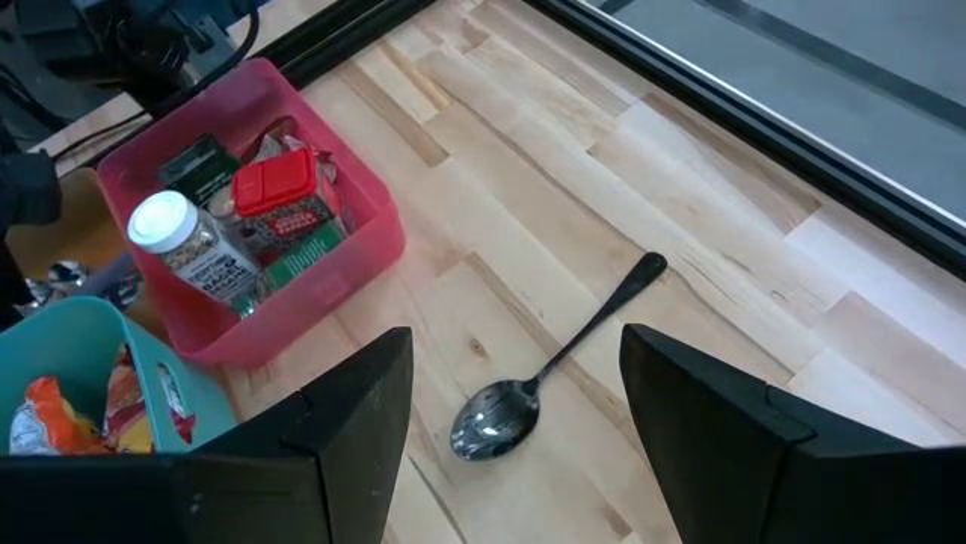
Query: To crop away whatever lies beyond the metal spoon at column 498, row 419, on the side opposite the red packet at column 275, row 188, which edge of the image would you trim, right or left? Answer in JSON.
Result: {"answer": "right"}
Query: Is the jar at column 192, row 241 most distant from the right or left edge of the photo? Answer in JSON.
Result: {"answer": "right"}
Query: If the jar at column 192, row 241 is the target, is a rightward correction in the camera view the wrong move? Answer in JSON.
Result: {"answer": "yes"}
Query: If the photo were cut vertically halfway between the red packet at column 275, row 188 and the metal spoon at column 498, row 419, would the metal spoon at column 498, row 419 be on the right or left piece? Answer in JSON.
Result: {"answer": "right"}
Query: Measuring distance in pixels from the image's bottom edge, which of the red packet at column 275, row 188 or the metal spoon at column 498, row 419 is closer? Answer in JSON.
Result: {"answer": "the metal spoon"}
